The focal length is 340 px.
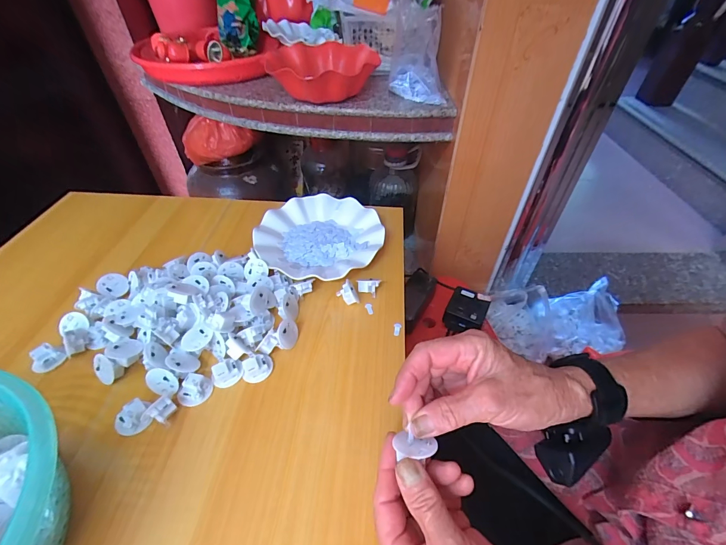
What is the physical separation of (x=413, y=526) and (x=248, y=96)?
0.778 metres

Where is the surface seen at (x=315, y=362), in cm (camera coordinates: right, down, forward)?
(-5.2, 10.0, 37.9)

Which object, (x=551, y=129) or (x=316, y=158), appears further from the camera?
(x=316, y=158)

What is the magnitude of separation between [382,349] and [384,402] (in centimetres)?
6.6

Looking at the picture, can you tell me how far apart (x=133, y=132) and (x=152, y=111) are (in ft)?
0.323

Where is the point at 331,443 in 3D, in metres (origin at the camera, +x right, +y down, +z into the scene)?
(-0.029, 0.156, 0.315)

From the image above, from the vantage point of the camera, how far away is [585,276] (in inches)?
43.55

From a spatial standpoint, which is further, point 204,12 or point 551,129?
point 204,12

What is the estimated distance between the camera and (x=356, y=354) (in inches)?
15.31

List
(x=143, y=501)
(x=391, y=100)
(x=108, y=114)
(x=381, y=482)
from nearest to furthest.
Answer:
(x=381, y=482)
(x=143, y=501)
(x=391, y=100)
(x=108, y=114)

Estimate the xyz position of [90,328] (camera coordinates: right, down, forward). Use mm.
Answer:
(-310, 63, 391)

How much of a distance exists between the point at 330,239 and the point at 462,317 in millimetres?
314

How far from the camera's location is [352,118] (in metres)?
0.684

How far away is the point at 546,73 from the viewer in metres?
0.596

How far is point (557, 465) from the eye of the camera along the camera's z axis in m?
0.282

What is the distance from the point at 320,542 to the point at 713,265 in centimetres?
150.5

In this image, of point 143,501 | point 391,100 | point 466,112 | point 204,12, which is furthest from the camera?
point 204,12

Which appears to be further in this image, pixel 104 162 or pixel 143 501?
pixel 104 162

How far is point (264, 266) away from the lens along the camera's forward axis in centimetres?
45.3

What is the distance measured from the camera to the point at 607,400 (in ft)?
0.865

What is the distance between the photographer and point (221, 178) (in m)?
1.016

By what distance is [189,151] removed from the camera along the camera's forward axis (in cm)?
100.7

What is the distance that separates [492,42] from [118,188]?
3.821ft
